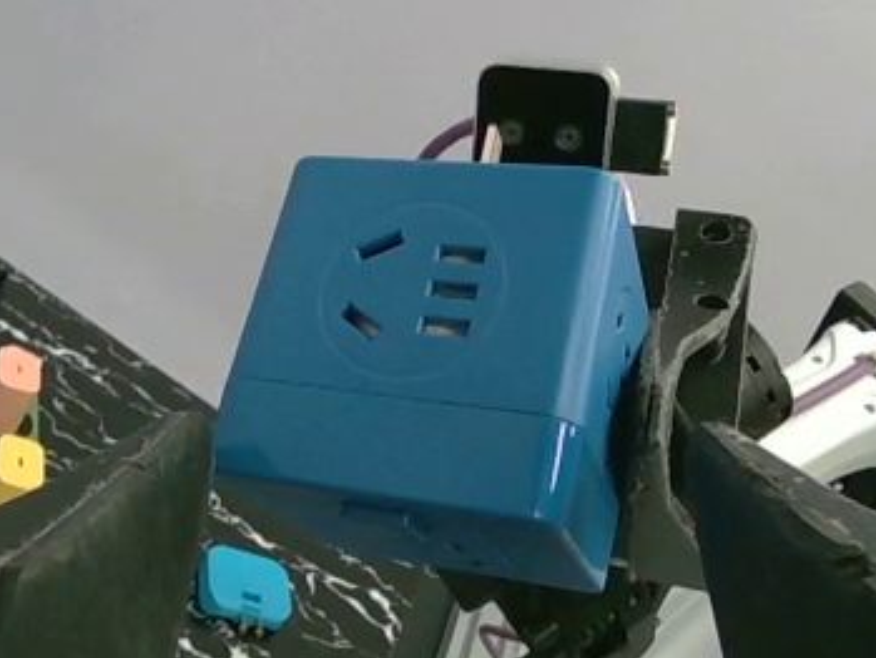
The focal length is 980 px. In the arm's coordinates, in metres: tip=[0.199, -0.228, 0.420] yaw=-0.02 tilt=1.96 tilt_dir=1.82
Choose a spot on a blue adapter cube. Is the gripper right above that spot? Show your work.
Blue adapter cube: at (445, 330)
Where the gripper would land: (450, 452)
Offset right in the picture ≈ -0.010 m
Offset up in the picture ≈ 0.008 m
Picture right, in the arm's axes = (cos(yaw), sin(yaw)) = (cos(-0.02), sin(-0.02)) = (1.000, -0.020)
Picture up, in the arm's axes = (-sin(yaw), cos(yaw)) = (0.020, 1.000)
Move = offset right × picture right + offset up × picture up = -0.010 × (1.000, -0.020) + 0.008 × (0.020, 1.000) = (-0.010, 0.008) m
Goal = tip + move = (0.199, -0.228) + (-0.010, 0.008) = (0.189, -0.220) m
Length of the move = √((-0.010)² + 0.008²) = 0.013 m
Lined up (within 0.02 m)? 0.013 < 0.02, so yes
